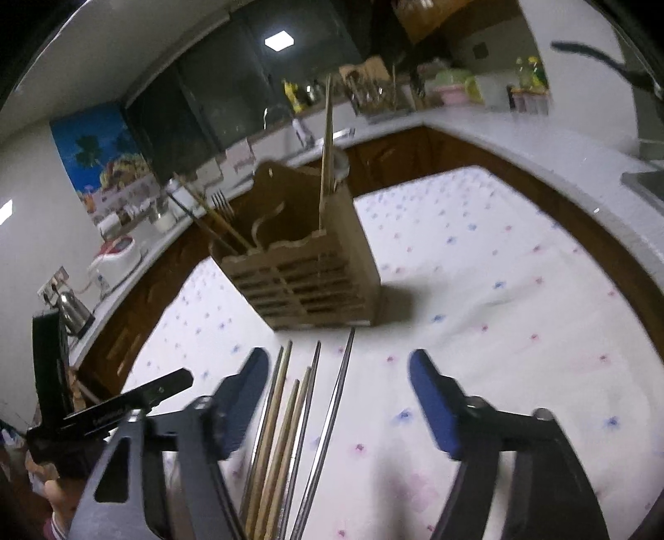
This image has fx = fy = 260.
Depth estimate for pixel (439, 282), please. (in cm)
Roughly 27 cm
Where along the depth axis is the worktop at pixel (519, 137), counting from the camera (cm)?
Roughly 40 cm
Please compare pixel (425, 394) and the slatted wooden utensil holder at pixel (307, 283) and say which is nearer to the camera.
Pixel (425, 394)
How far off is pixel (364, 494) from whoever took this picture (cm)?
Roughly 14 cm
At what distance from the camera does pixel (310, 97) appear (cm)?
Roughly 140 cm
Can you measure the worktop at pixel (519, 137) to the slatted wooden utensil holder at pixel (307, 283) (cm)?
Roughly 57 cm
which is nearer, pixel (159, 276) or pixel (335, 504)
Pixel (335, 504)
